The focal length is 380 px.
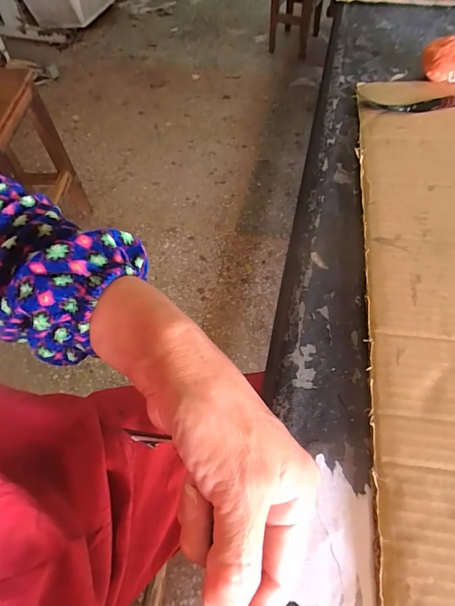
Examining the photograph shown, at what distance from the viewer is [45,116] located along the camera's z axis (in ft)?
4.14

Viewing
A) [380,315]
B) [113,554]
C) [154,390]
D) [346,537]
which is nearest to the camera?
[154,390]

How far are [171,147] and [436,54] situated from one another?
149.5 centimetres

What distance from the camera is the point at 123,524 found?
33.2 cm

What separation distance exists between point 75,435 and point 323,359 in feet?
0.77

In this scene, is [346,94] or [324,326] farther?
[346,94]

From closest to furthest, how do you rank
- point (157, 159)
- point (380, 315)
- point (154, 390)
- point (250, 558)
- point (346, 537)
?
point (250, 558) → point (154, 390) → point (346, 537) → point (380, 315) → point (157, 159)

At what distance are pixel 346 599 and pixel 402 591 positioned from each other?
0.03 m

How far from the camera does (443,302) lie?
288 millimetres

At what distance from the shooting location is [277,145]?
1.85 meters

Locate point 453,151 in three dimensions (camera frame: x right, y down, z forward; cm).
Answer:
(24.2, -16.2, 40.0)

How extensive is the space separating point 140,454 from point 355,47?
64.0cm

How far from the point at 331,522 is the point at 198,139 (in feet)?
6.31

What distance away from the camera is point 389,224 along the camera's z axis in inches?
13.47

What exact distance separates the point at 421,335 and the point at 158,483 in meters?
0.29

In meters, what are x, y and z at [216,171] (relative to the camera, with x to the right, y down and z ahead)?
(-0.046, -0.590, 1.734)

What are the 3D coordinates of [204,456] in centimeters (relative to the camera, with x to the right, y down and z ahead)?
(-0.9, 6.1, 14.7)

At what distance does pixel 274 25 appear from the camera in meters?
2.36

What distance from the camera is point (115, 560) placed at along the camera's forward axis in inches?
12.64

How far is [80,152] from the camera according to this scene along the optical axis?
1.89 m

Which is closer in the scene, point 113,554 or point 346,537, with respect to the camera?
point 346,537

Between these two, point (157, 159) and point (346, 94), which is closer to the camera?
point (346, 94)

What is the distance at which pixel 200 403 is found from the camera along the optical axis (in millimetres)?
153
